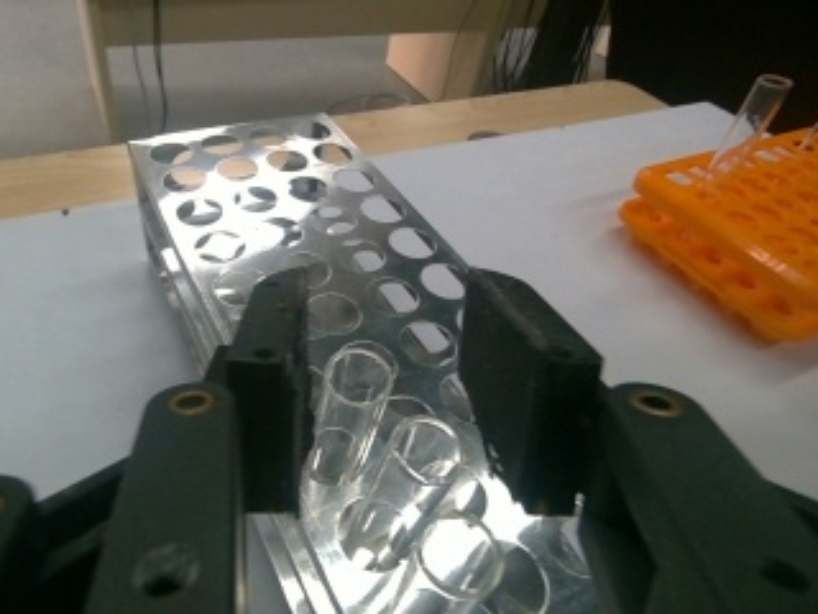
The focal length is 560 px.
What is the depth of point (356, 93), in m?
2.065
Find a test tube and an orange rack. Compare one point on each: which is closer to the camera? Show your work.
Test tube: at (770, 85), depth ≈ 27.1 cm
Orange rack: at (760, 231), depth ≈ 30.1 cm
Compare the depths: 27.1 < 30.1
Closer to the camera: test tube
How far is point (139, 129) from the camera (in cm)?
164.3
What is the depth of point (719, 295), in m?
0.312
